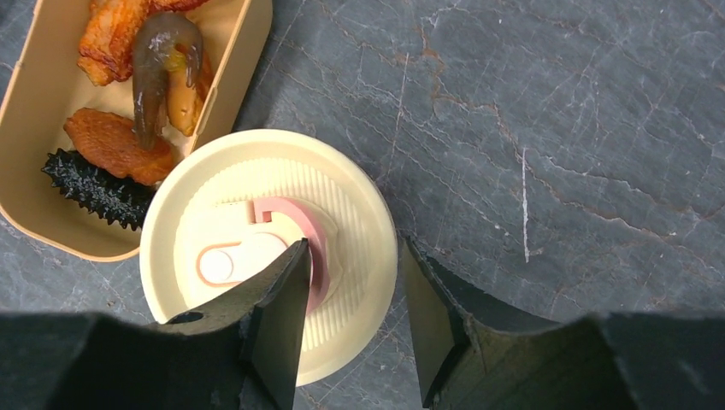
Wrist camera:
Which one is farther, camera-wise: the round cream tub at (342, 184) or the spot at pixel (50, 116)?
The spot at pixel (50, 116).
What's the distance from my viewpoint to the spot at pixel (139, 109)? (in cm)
About 19.9 cm.
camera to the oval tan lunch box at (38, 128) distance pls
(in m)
About 0.207 m.
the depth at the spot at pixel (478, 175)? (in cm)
About 22.2 cm.
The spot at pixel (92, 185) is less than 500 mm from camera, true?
Yep.
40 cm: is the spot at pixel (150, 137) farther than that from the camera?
Nope.
